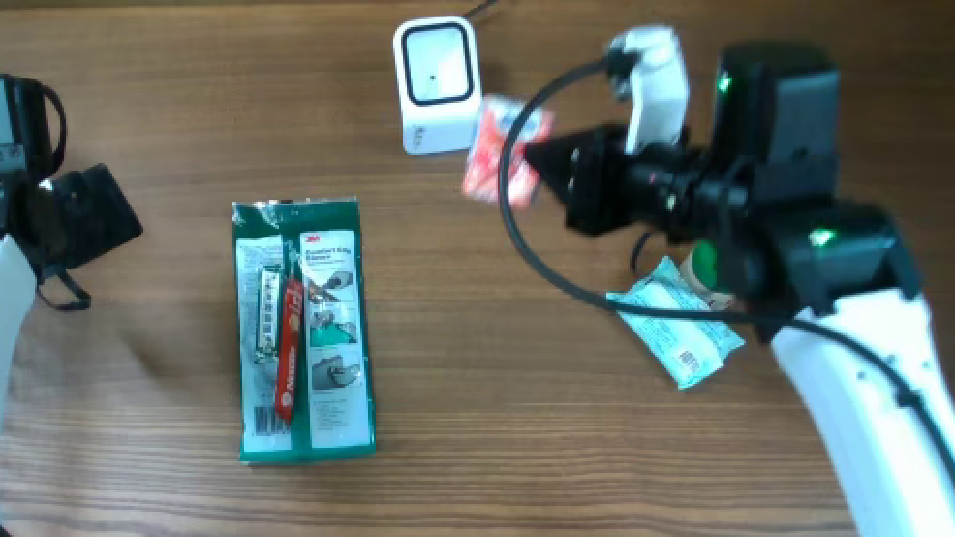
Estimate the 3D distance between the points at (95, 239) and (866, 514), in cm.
57.5
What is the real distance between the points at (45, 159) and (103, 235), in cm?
10.8
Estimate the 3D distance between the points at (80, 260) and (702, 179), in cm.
47.5
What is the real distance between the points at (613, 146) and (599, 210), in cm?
4.3
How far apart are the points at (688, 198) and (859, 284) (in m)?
0.130
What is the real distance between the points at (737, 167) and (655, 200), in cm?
5.3
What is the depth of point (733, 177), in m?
0.549
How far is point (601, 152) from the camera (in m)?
0.577
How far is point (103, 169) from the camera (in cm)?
74.2
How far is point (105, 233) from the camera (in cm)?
72.0
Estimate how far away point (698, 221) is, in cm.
56.4
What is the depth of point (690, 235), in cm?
57.9
